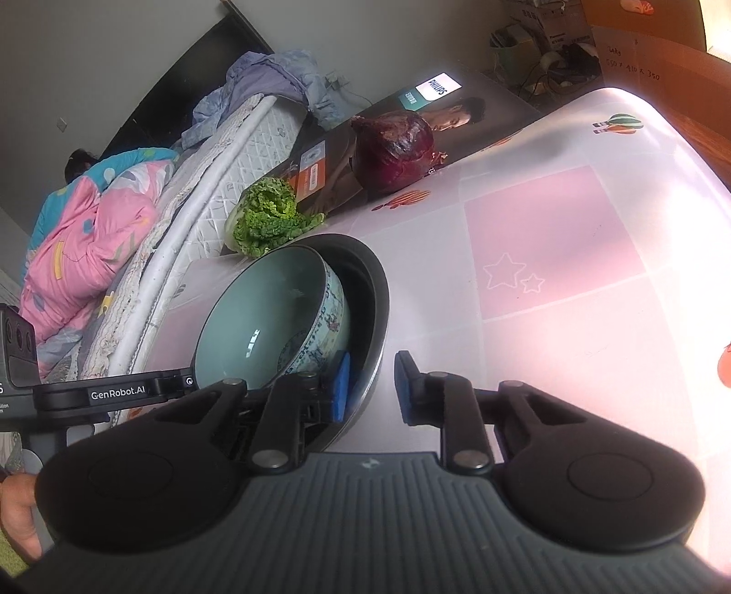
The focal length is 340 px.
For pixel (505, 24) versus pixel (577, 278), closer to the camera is pixel (577, 278).
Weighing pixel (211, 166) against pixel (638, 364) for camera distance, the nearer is pixel (638, 364).
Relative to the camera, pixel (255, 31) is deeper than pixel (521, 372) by 1129 mm.
